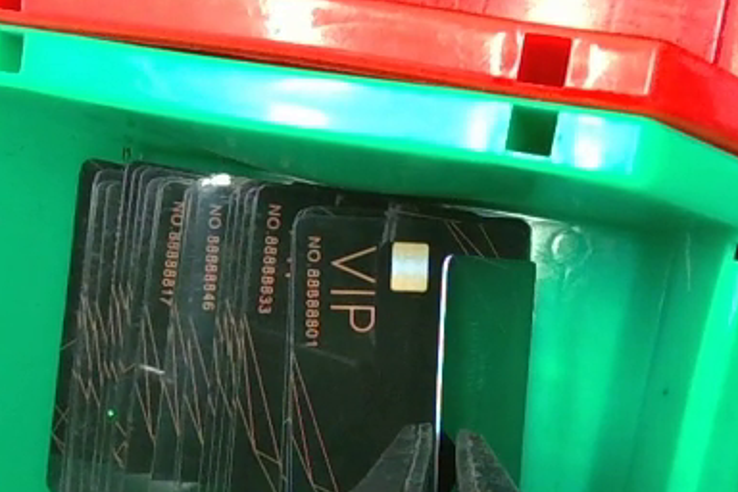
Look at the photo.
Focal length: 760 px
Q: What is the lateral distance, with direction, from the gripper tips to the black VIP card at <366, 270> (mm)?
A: 18 millimetres left
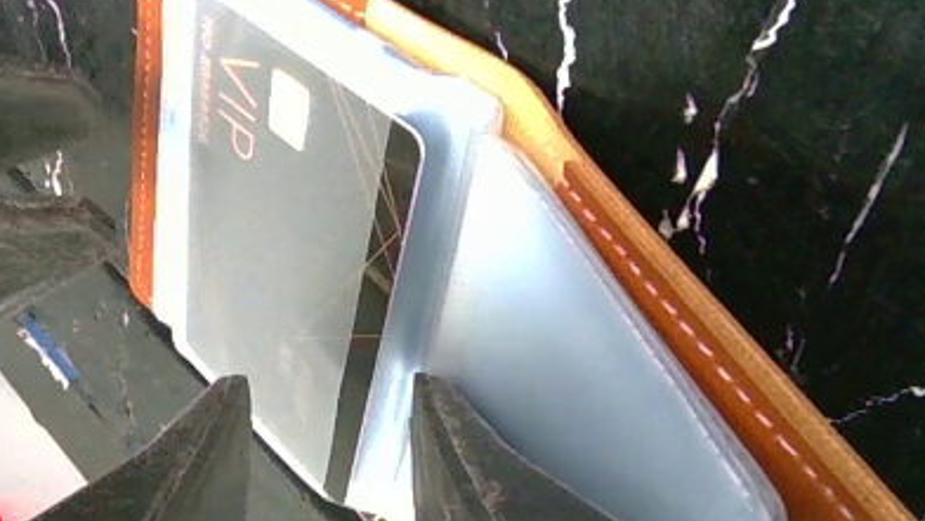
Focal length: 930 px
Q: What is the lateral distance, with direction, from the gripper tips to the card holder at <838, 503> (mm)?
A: 54 millimetres right
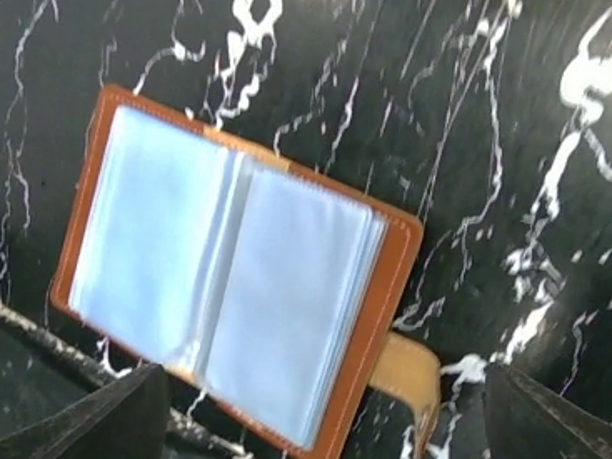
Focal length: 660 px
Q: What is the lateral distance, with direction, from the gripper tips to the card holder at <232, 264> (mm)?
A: 36 millimetres left
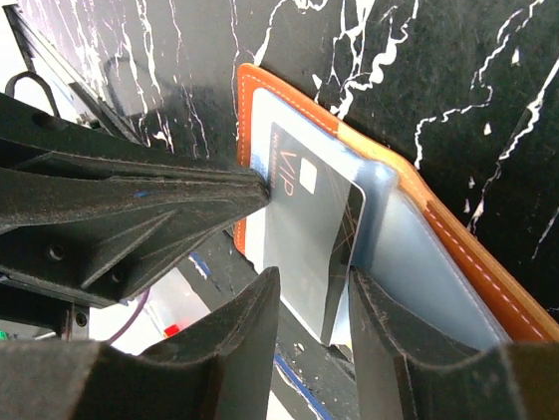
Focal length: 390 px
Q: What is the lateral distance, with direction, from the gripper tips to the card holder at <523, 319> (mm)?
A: 53 millimetres right
